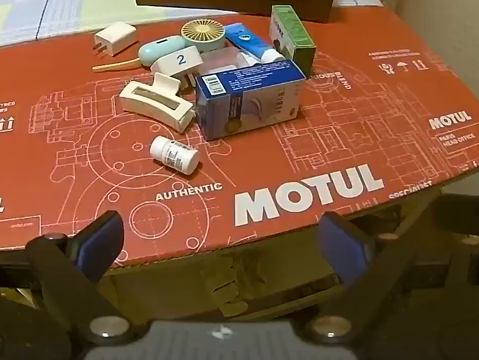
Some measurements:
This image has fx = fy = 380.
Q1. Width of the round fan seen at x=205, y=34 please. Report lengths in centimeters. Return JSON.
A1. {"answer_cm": 5.9}

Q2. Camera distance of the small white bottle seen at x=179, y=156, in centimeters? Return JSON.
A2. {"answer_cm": 38.0}

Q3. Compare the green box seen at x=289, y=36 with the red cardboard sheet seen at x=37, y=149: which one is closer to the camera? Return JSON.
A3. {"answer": "red cardboard sheet"}

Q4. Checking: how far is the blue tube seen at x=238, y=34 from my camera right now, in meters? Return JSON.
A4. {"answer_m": 0.579}

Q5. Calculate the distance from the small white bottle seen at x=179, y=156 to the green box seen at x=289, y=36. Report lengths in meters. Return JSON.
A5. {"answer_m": 0.231}

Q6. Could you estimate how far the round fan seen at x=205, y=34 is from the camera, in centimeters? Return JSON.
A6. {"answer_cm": 52.7}

